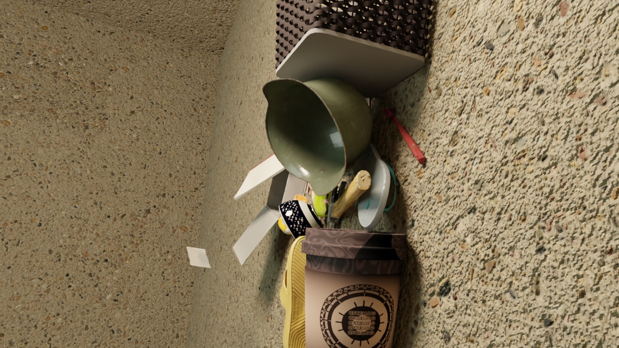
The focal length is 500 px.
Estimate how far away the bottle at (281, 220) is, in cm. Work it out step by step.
Endpoints: (301, 194), (282, 232)
Physical size ≈ 11.0 cm
Size in the image = √((301 − 282)² + (232 − 194)²) = 42 px
Depth = focal length × physical size ÷ size in the image = 500 × 11.0 ÷ 42 = 131.0 cm
